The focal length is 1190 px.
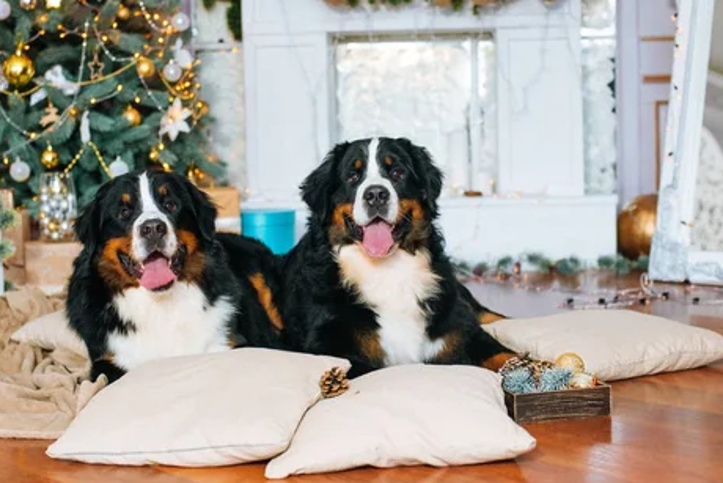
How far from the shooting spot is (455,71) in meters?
7.26

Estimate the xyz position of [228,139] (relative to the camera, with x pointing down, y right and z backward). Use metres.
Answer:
(-0.62, -0.81, -7.23)

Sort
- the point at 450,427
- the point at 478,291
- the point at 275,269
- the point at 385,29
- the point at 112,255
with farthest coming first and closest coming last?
1. the point at 385,29
2. the point at 478,291
3. the point at 275,269
4. the point at 112,255
5. the point at 450,427

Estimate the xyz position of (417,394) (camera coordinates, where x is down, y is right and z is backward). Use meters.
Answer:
(0.36, 0.13, -2.82)

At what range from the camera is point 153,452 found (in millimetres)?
2774

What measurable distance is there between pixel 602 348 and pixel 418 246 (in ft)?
2.10

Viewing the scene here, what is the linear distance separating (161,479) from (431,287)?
1072 mm

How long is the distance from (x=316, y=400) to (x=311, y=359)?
164 millimetres

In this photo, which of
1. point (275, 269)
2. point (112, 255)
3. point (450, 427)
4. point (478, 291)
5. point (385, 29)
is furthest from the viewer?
point (385, 29)

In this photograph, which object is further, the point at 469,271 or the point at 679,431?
the point at 469,271

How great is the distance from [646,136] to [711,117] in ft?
4.45

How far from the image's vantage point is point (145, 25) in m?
6.34

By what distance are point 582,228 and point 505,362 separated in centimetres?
353

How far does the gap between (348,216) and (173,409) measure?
2.91 feet

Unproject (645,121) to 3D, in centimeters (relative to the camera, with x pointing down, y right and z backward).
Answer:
(-72, 170, -715)

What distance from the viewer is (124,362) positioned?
3.35 metres

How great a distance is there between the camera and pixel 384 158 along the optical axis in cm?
345

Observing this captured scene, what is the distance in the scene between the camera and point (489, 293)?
19.0ft

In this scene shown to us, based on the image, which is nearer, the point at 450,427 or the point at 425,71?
the point at 450,427

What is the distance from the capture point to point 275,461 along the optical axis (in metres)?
2.72

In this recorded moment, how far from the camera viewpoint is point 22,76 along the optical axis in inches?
230

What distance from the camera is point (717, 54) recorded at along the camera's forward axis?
5.85 metres

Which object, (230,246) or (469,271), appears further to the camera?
(469,271)
